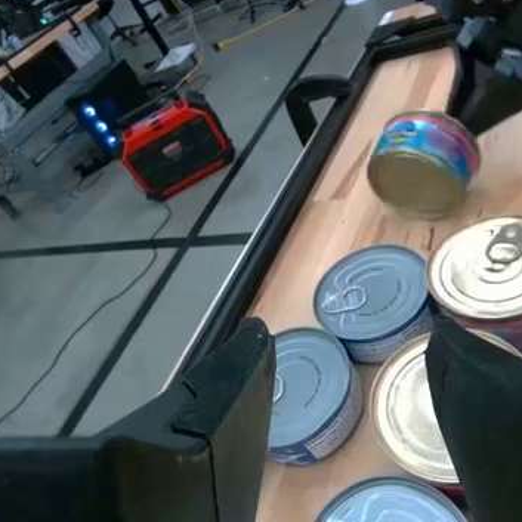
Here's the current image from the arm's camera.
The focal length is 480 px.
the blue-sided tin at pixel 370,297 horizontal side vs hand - Right.
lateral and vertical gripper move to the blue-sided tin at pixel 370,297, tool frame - Right by 1 inch; down by 3 inches.
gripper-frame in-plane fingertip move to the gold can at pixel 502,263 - The gripper should go 4 inches right and 2 inches down.
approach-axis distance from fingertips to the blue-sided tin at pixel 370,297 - 8 inches.
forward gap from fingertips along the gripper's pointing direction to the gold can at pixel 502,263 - 7 inches.
